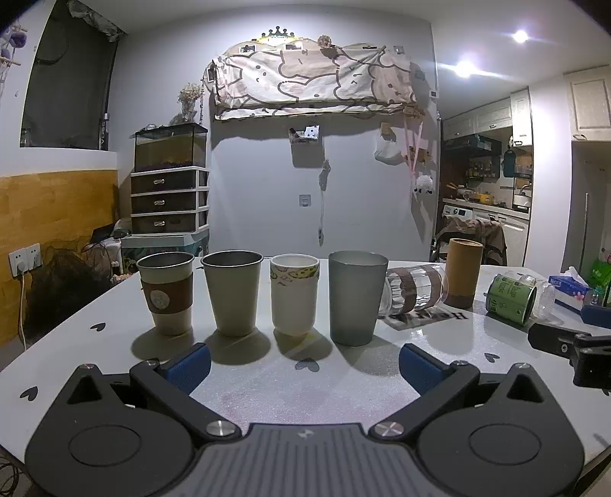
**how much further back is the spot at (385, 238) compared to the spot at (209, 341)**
96.6cm

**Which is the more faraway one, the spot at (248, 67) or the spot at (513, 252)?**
the spot at (513, 252)

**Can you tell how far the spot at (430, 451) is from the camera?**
5.0cm

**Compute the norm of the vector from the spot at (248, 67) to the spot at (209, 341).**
127.3cm

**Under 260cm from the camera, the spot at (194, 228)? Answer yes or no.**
yes

